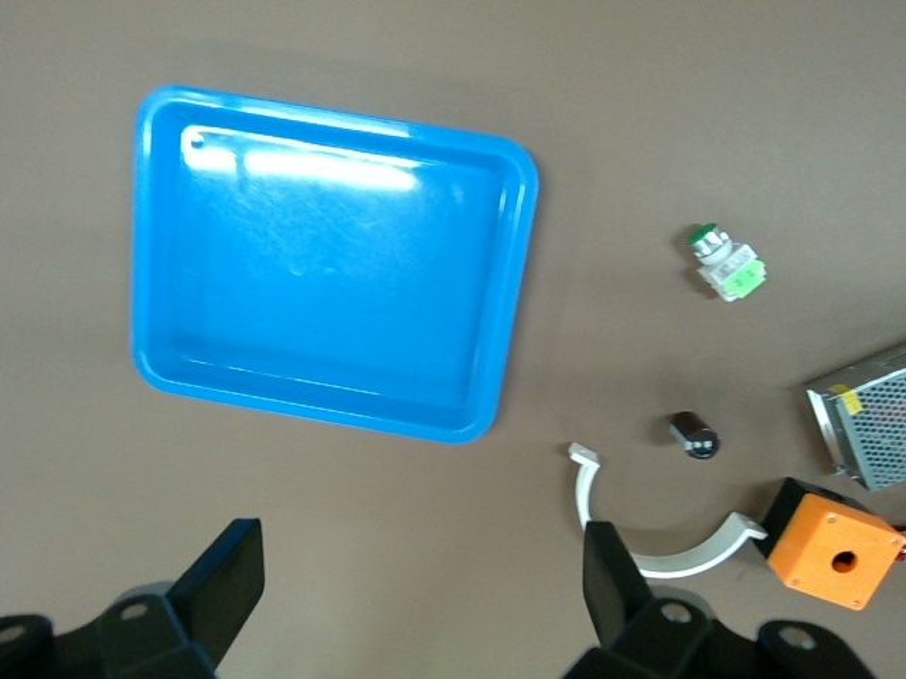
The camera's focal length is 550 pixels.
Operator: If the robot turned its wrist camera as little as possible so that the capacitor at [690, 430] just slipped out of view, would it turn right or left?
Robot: left
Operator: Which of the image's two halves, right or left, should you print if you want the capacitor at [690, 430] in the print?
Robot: right
